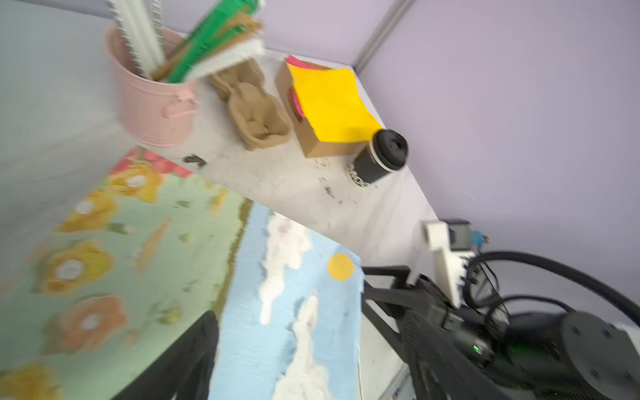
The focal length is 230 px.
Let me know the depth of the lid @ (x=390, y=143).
44.5 cm
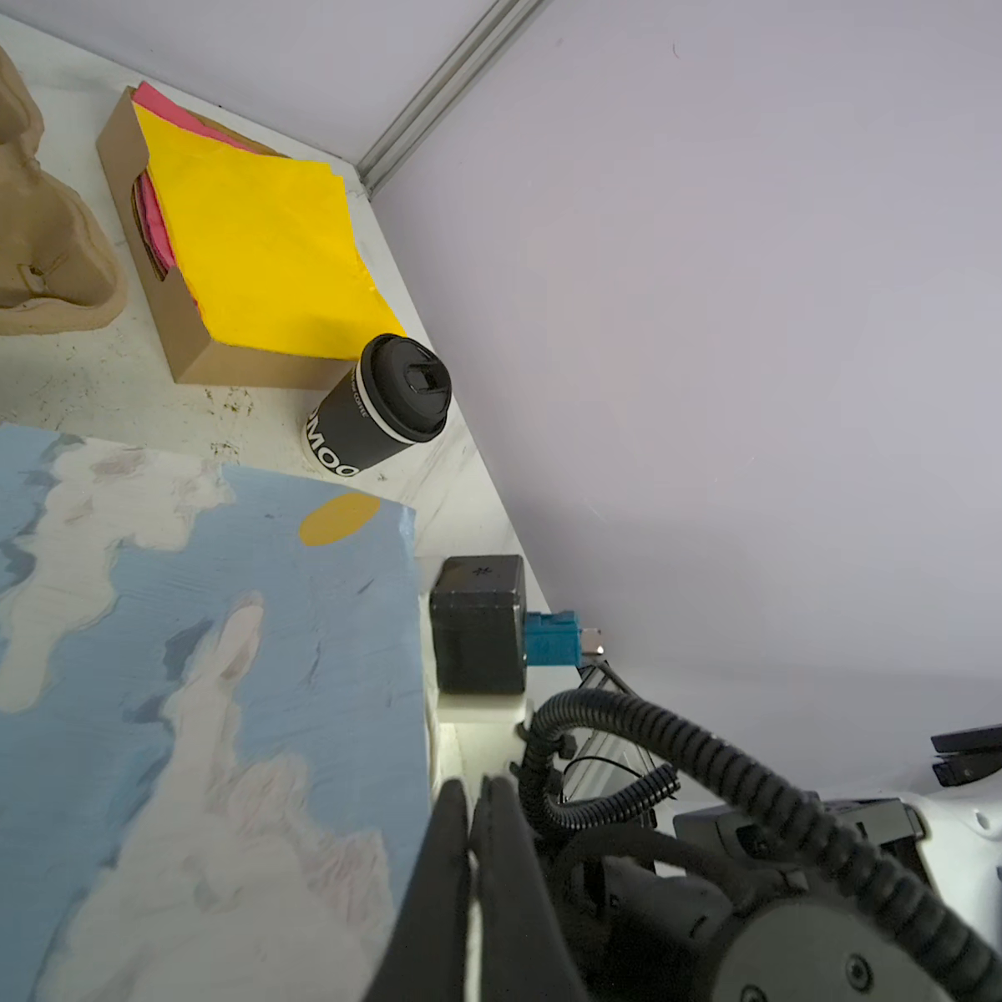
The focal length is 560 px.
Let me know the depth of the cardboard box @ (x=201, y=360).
41.7 cm
